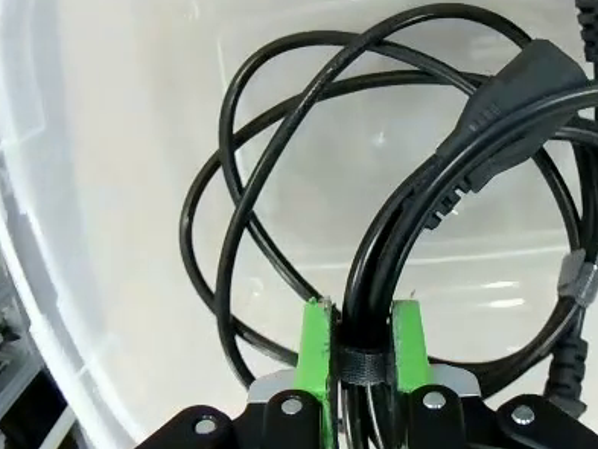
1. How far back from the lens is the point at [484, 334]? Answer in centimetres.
Approximately 25.6 cm.
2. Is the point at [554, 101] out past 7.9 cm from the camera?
Yes.
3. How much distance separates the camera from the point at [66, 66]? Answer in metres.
Depth: 0.173 m.
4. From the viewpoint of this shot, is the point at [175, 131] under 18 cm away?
No.
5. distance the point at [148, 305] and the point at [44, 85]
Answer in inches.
I'd say 4.1 in.
